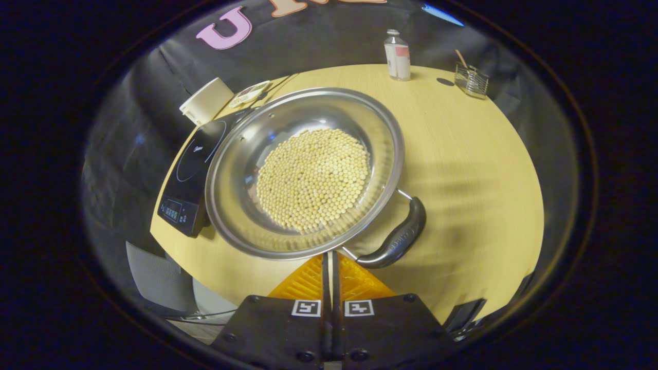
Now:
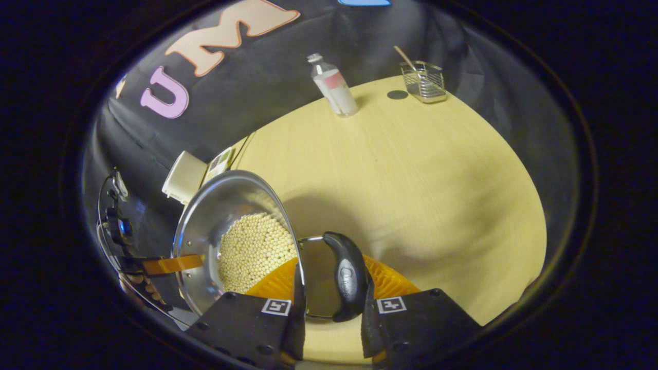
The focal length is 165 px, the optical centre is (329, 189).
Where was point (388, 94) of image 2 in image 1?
[437, 79]
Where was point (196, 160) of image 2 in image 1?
[226, 87]
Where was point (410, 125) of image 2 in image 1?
[453, 103]
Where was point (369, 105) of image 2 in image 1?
[420, 80]
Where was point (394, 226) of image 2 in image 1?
[437, 163]
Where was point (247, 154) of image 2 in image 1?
[285, 88]
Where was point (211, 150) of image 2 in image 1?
[244, 82]
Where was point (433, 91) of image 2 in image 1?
[477, 90]
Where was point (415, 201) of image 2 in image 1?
[455, 150]
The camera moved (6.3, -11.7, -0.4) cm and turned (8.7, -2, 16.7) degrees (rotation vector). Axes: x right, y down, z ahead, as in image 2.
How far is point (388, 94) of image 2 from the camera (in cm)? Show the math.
In image 1: (437, 79)
Lens distortion: too large to triangulate
Depth ≈ 36.2 cm
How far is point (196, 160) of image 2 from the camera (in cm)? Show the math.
In image 1: (226, 87)
Lens distortion: too large to triangulate
Depth ≈ 58.1 cm
